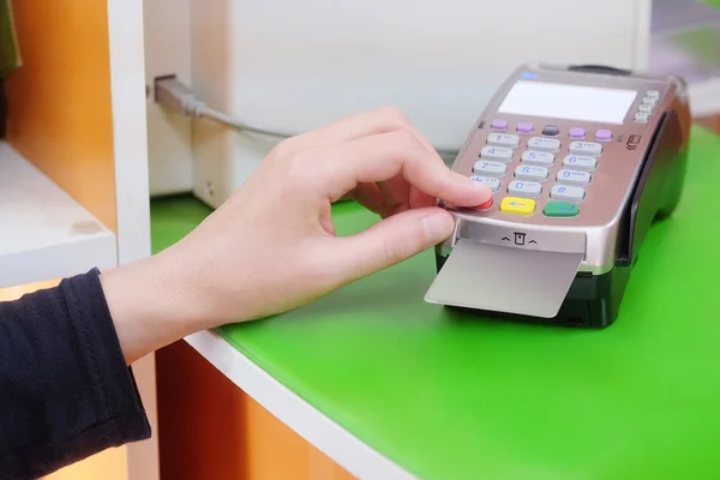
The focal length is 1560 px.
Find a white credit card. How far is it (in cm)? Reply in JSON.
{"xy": [504, 279], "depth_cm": 61.4}
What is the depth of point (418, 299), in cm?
64.1
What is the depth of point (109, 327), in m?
0.602
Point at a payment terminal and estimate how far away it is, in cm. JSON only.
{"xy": [564, 193], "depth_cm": 63.0}
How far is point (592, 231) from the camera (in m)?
0.611
